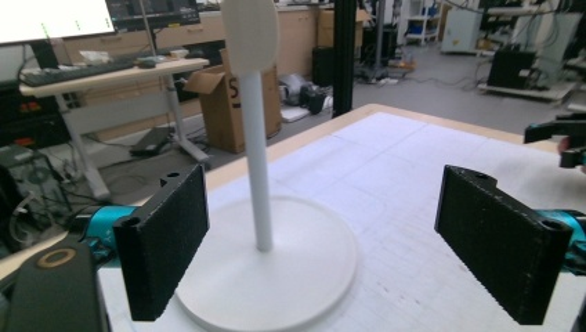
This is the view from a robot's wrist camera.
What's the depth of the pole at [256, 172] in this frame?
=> 295 mm
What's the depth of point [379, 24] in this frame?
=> 3508 mm
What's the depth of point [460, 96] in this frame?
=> 2943 mm
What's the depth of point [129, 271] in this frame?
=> 66 mm
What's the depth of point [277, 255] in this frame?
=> 337 mm
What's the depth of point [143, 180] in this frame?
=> 1773 mm
